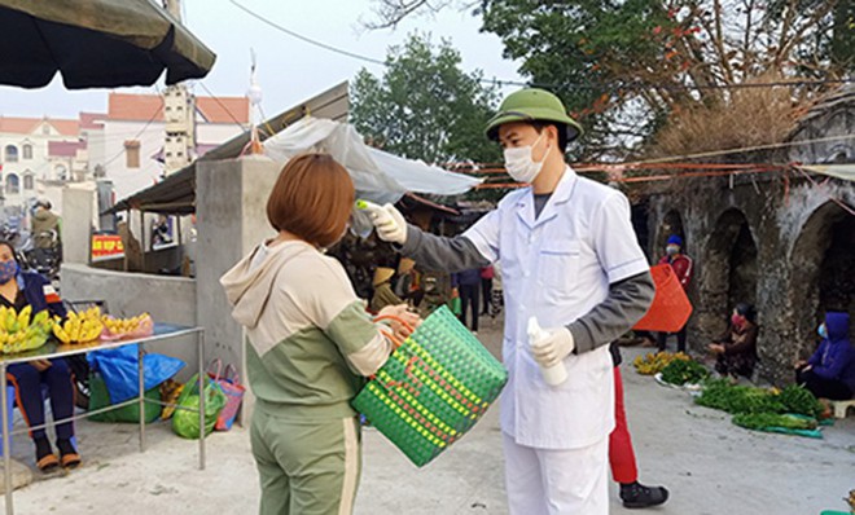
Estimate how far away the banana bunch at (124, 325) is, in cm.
427.0
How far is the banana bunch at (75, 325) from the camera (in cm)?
403.1
